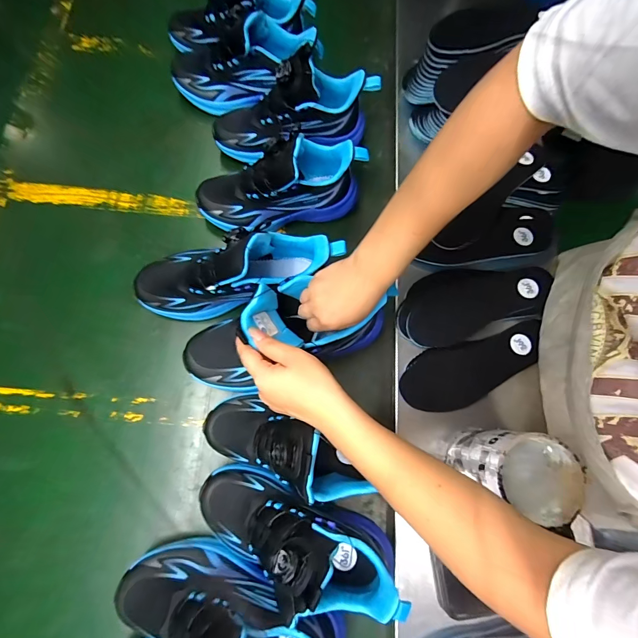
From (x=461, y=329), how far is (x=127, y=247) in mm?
496

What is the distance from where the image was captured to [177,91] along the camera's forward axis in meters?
0.582

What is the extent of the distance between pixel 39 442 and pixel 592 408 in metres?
0.578

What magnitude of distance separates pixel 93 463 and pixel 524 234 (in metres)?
0.648

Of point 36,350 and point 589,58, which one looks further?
point 36,350

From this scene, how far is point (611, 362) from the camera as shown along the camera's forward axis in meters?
0.224

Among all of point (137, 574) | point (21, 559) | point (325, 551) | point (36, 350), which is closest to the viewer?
point (325, 551)

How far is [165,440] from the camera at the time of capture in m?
0.443

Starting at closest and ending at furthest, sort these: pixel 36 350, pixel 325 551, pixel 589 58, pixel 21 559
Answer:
1. pixel 589 58
2. pixel 325 551
3. pixel 21 559
4. pixel 36 350

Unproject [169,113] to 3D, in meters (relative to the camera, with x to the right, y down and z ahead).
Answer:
(-0.246, -0.337, 0.571)

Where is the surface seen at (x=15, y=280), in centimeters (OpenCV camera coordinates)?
(-43.2, -5.4, 49.5)

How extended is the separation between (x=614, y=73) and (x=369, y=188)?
0.383 meters

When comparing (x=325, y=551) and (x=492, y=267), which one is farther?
(x=492, y=267)

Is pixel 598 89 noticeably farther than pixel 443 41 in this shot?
No

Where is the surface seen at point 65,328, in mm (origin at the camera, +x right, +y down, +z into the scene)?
(-348, 14, 478)

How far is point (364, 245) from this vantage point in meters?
0.333

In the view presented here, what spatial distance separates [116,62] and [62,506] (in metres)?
0.690

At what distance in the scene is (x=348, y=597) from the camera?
33.7cm

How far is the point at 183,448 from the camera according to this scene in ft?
1.447

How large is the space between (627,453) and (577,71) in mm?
228

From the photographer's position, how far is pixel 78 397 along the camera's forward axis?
0.454m

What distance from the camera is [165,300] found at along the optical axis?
438 millimetres

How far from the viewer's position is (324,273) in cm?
36.5
